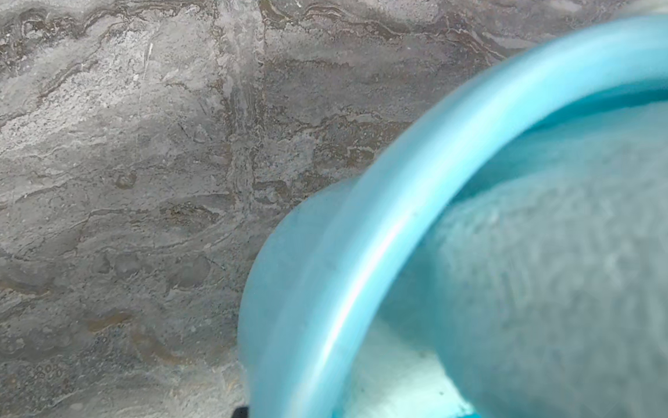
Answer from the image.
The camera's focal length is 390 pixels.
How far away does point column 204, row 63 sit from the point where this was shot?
27.4 centimeters

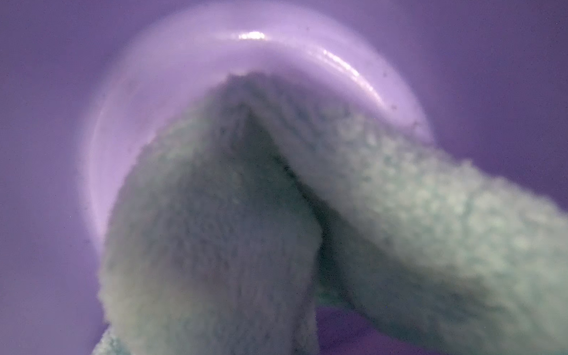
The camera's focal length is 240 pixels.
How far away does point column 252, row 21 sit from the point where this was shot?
9.4 centimeters

